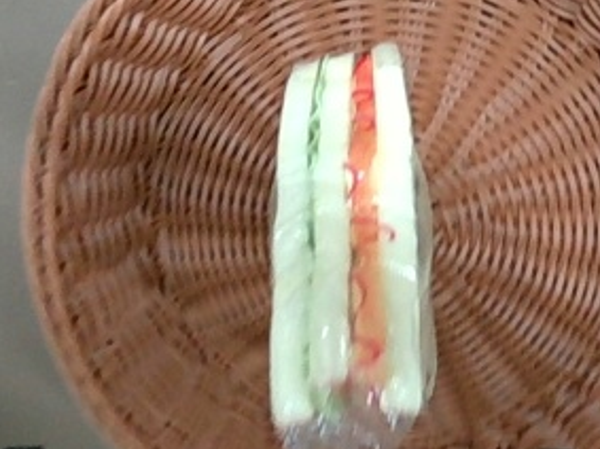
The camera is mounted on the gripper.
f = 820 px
Operator: Depth estimate for the spot at pixel [488, 409], please.
Robot: Looks like 36.6 centimetres.
Operator: The spot at pixel [295, 5] — depth?
Robot: Roughly 34.4 centimetres.
Operator: how far away is the spot at pixel [403, 303] from the spot at pixel [300, 382]
Robot: Approximately 4.1 centimetres.
Operator: Work out how far the spot at pixel [34, 414] is from the camera's viewpoint.
Robot: 41.7 centimetres or so.
Operator: I'm trying to tell which is farther from the camera, the spot at pixel [196, 274] or the spot at pixel [406, 121].
Robot: The spot at pixel [196, 274], it's more distant.
